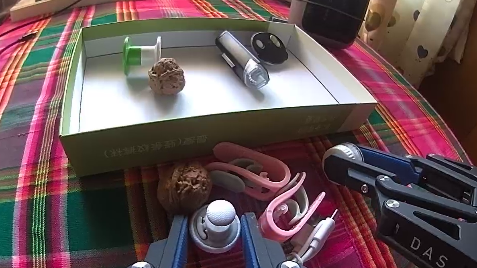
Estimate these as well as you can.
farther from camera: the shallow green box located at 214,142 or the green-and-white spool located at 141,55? green-and-white spool
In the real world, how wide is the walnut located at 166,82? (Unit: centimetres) 3
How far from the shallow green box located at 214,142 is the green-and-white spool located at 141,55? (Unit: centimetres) 10
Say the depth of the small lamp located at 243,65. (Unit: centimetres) 20
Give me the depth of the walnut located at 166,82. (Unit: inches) 7
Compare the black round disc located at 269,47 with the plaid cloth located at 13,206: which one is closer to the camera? plaid cloth
